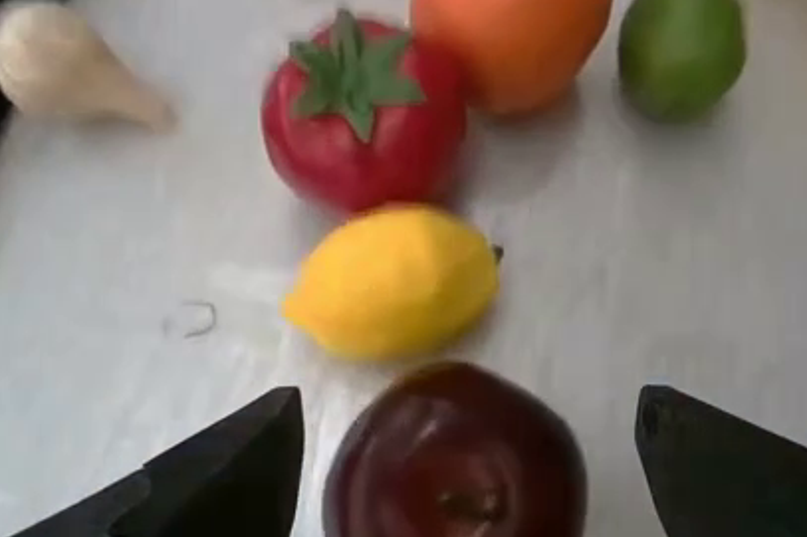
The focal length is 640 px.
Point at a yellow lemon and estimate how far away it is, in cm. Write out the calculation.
Location: (389, 284)
Endpoints: (334, 356), (457, 216)
Size in the image = sqrt((457 - 334)**2 + (356 - 216)**2) = 186 px
Physical size ~ 6.0 cm
Distance = focal length * physical size / size in the image = 640 * 6.0 / 186 = 20.6 cm
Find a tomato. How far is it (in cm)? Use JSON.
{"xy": [363, 111], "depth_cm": 20.0}
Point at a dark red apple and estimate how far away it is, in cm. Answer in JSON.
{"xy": [453, 494], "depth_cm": 14.2}
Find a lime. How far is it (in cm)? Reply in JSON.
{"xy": [681, 42], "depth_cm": 23.3}
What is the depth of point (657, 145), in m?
0.258
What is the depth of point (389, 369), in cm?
23.2
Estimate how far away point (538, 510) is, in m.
0.142
